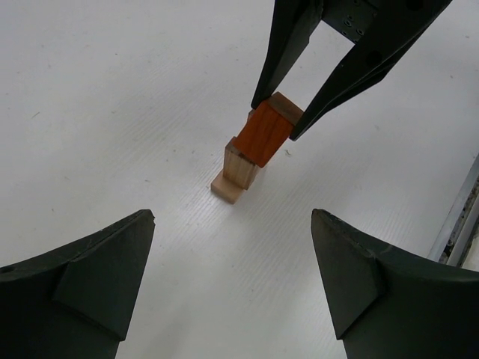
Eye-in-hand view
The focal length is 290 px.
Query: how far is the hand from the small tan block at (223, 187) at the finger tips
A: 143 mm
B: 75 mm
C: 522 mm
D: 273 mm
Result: A
